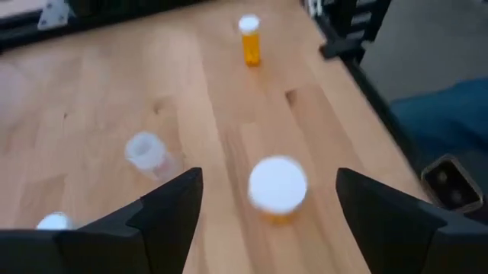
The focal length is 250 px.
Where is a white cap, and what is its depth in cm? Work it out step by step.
Pixel: (278, 191)
Edge pixels: (261, 211), (294, 159)
Span in pixels = √((294 - 261)² + (211 - 159)²) = 62 px
Physical span ≈ 4.6 cm
Distance = focal length × physical span / span in pixels = 250 × 4.6 / 62 = 18.5 cm
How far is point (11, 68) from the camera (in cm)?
39.5
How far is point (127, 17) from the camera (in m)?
0.428
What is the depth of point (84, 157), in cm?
29.4
